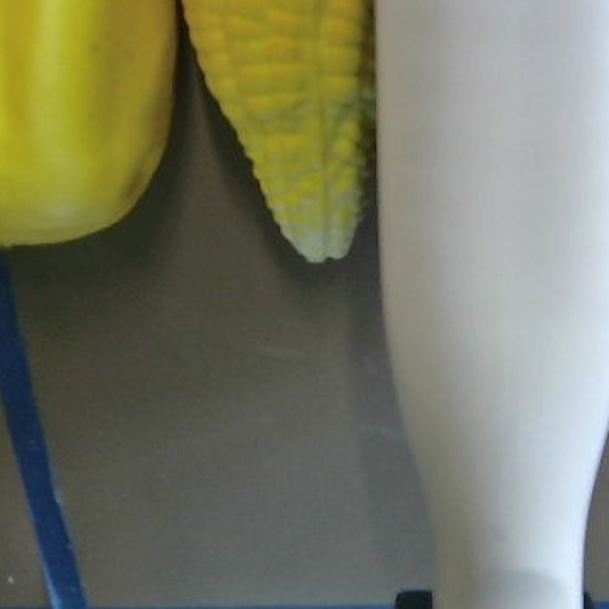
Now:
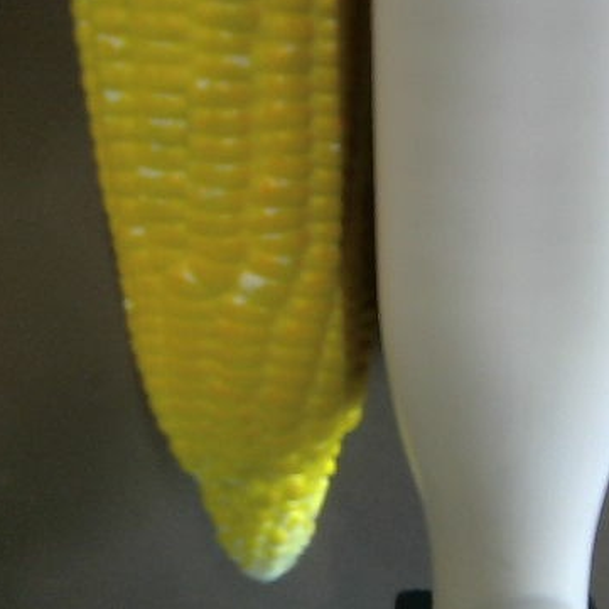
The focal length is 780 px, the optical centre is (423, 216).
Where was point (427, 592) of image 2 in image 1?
on the gripper
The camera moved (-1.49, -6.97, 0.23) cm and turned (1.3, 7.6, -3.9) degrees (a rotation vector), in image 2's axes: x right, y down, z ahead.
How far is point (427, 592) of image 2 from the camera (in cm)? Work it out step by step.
Match in image 1: it moves with the camera, so can't triangulate
Depth by eye ≈ 12.3 cm
